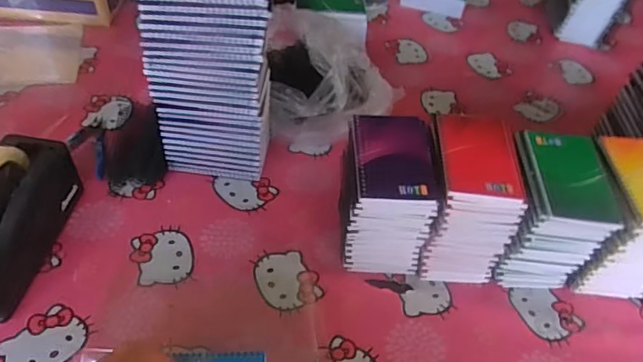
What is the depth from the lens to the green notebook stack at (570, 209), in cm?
61.9
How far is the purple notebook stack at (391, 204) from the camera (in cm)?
61.7
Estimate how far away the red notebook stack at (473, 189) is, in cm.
62.5
